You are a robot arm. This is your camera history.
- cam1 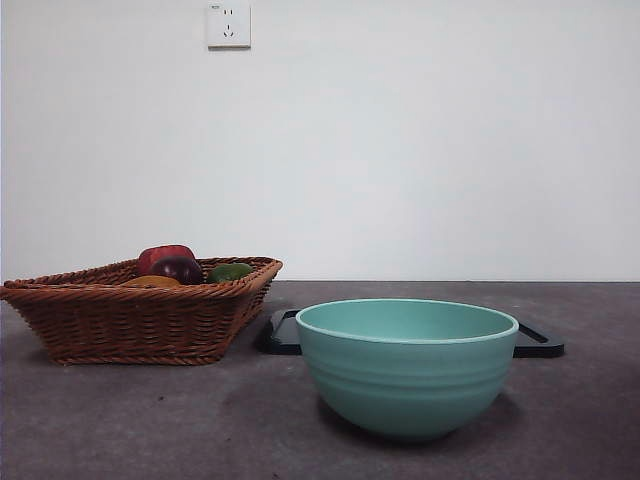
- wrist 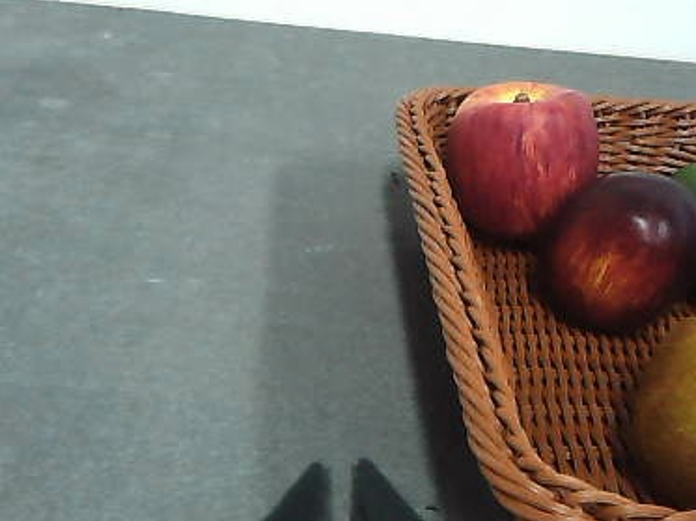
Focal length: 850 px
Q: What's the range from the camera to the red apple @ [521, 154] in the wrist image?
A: Approximately 367mm.
